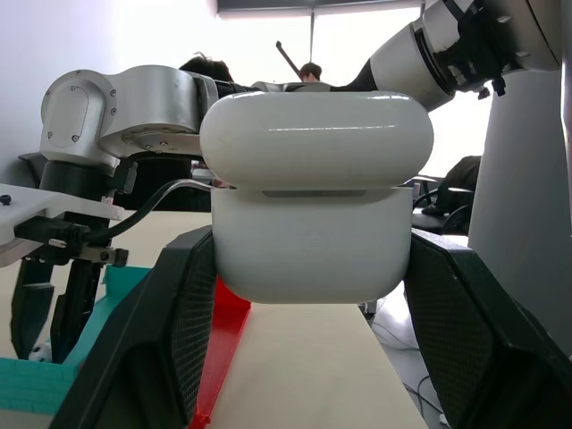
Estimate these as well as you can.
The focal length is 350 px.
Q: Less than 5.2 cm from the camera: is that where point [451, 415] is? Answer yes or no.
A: No.
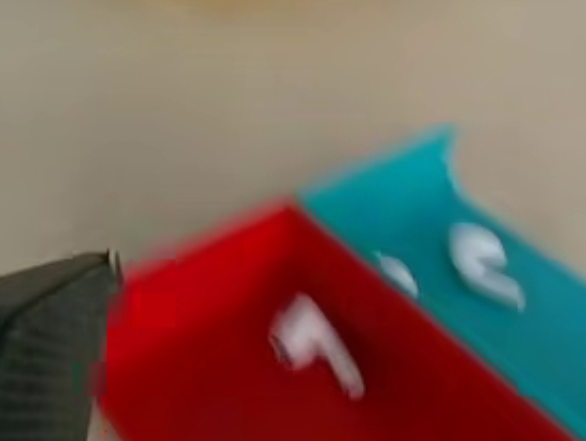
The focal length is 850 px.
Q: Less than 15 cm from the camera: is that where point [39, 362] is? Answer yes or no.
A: Yes.
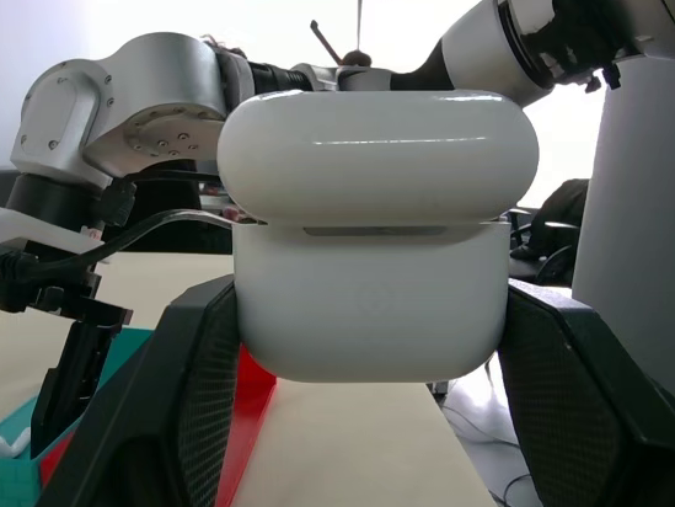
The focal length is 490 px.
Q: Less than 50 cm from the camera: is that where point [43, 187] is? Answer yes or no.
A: Yes.
